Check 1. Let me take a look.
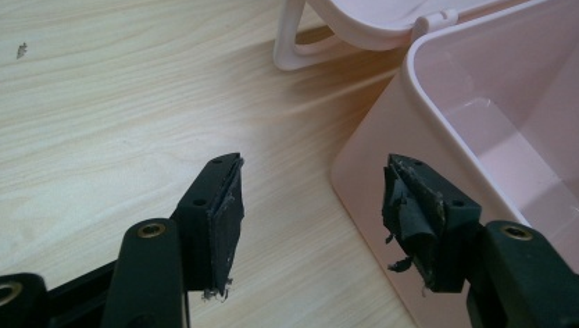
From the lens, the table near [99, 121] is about 223 mm away.
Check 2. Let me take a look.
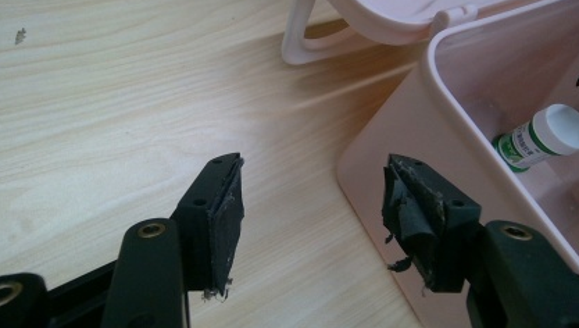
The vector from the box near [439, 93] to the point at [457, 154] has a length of 27 mm.
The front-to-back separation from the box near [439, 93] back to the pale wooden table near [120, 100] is 102 mm.
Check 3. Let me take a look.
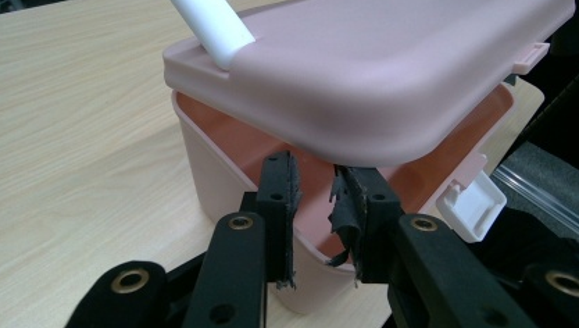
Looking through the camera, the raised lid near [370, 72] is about 82 mm away.
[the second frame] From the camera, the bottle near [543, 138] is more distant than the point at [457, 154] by 109 mm.
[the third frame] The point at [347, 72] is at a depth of 83 mm.
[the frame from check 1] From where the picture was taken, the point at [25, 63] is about 231 mm away.
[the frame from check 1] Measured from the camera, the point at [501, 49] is 206 mm away.
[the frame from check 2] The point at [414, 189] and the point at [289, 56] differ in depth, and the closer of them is the point at [414, 189].
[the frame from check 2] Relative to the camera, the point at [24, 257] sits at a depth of 174 mm.
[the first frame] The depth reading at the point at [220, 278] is 76 mm.
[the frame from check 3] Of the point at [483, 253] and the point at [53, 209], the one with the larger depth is the point at [483, 253].
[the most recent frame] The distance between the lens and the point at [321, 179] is 312 mm.
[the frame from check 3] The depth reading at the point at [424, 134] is 90 mm.
